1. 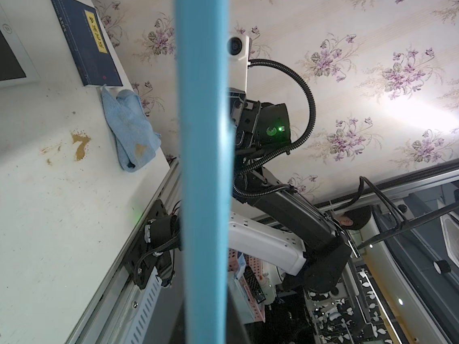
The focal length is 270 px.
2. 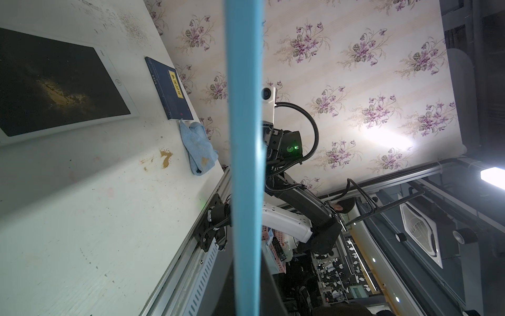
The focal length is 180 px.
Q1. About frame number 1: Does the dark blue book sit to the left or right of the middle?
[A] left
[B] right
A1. [A]

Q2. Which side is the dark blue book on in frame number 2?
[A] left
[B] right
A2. [A]

